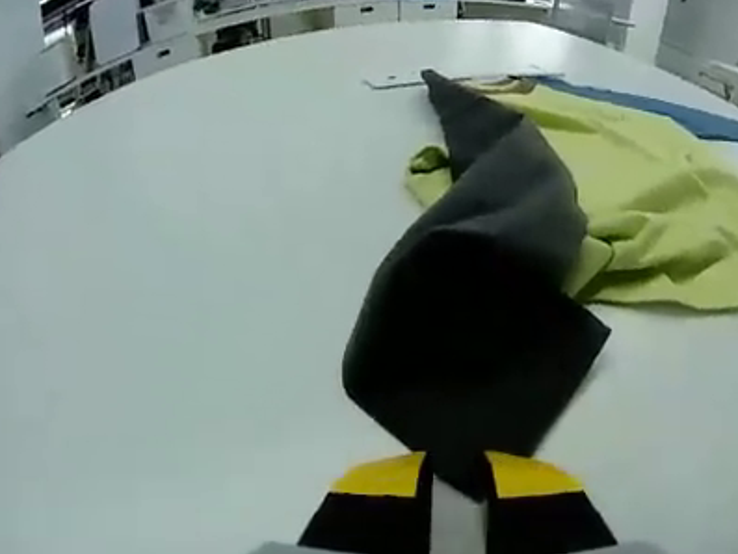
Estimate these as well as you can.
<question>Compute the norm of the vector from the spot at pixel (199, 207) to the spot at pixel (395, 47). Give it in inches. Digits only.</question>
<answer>20.1</answer>
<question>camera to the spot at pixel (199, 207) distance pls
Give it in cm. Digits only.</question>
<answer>25.2</answer>
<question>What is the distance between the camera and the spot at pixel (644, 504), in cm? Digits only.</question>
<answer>9.2</answer>
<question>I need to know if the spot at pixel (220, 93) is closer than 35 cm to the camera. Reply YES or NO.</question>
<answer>NO</answer>
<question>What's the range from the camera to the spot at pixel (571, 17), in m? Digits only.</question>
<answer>2.043</answer>
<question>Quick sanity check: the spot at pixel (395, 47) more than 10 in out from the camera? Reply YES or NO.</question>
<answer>YES</answer>
